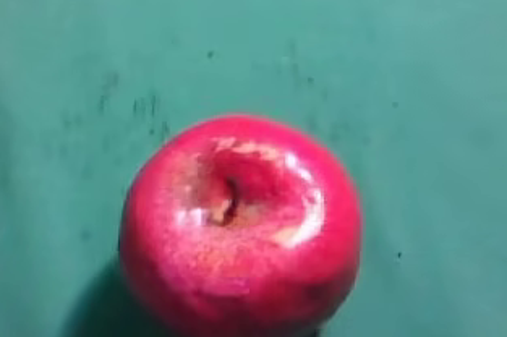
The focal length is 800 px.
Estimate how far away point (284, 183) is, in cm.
23.7
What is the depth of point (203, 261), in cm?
22.9
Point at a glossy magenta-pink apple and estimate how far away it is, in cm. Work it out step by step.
Location: (242, 230)
Endpoints: (122, 230), (362, 230)
Span in the image = 362 − 122 = 240 px
True span ≈ 7.2 cm
Distance = focal length × true span ÷ span in the image = 800 × 7.2 ÷ 240 = 24.0 cm
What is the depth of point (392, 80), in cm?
32.0
